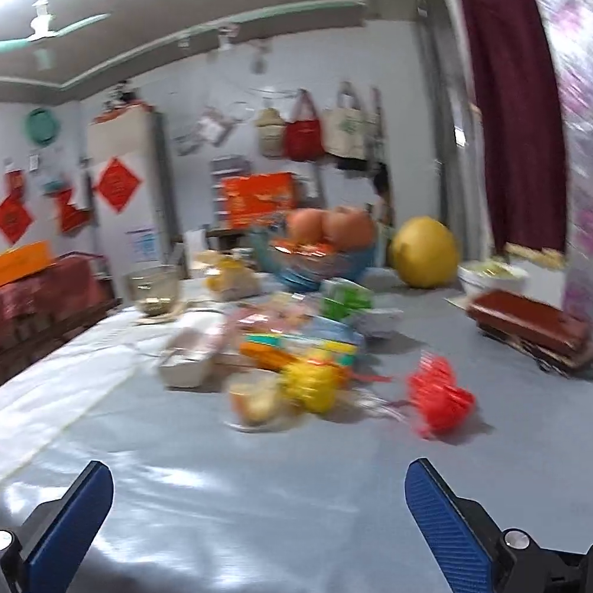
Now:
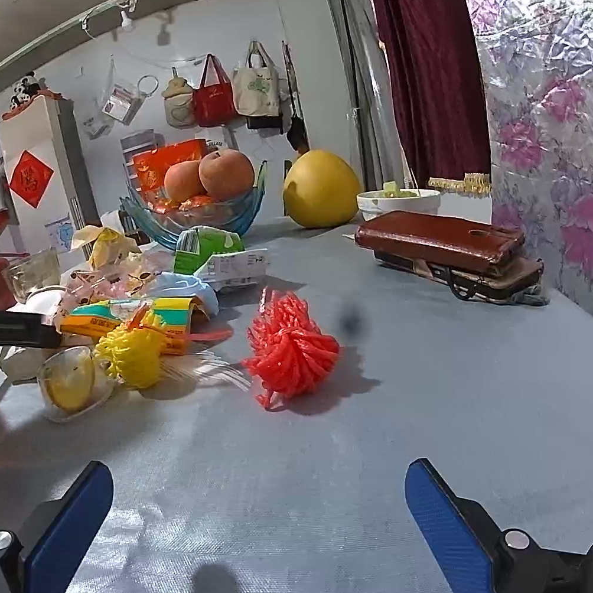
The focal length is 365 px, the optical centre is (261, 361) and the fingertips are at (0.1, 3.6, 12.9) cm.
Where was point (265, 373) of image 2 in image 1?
[427, 413]
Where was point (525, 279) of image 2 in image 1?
[590, 360]
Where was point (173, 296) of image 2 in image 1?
[339, 341]
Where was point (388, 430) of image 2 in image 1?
[504, 460]
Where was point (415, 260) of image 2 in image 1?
[511, 334]
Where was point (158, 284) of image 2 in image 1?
[314, 325]
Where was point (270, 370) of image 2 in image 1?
[430, 411]
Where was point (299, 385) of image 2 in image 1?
[447, 423]
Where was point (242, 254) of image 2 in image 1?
[383, 313]
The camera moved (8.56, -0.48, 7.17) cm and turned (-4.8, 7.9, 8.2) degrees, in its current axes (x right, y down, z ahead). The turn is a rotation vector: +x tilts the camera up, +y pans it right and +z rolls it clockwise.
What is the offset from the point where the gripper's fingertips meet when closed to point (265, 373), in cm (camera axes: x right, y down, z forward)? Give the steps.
Match in image 1: (427, 413)
Lens distortion: too large to triangulate
Depth by eye ≈ 17.8 cm
Right of the camera = (x − centre x) × depth / focal length = (265 − 261) × 17.8 / 365 = 0.2 cm
Down from the camera = (y − centre y) × depth / focal length = (373 − 361) × 17.8 / 365 = 0.6 cm
From the fingertips = (right, down, depth) − fingertips = (0.2, 0.6, 17.8) − (0.1, 3.6, 12.9) = (0.1, -3.0, 4.9) cm
If I closed now, would that point be between the fingertips? no
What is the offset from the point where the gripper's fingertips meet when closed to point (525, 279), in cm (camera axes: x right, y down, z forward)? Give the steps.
Match in image 1: (590, 360)
Lens distortion: too large to triangulate
Depth by eye ≈ 23.5 cm
Right of the camera ≈ 21.6 cm
Down from the camera ≈ -6.8 cm
From the fingertips = (right, down, depth) − fingertips = (21.6, -6.8, 23.5) − (0.1, 3.6, 12.9) = (21.5, -10.4, 10.6) cm
If I closed now, would that point be between the fingertips? no
